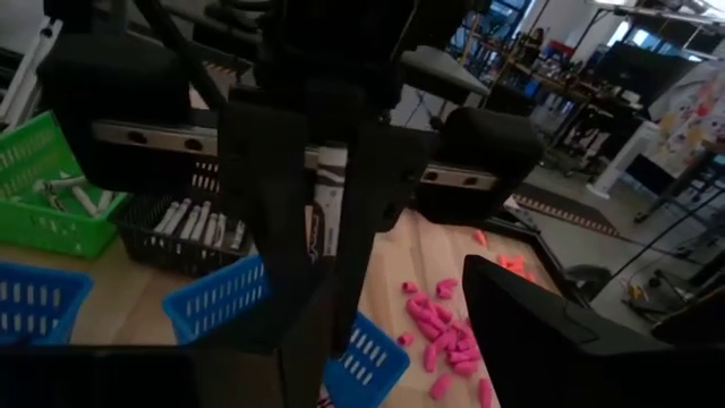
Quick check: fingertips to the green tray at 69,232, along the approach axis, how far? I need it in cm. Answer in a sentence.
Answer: The fingertips would draw level with the green tray at 69,232 after a forward move of 16.5 centimetres.
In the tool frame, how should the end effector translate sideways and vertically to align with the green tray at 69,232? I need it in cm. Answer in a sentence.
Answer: The sideways and vertical offset from the gripper's axis to the green tray at 69,232 is 24.5 centimetres left and 6.5 centimetres down.
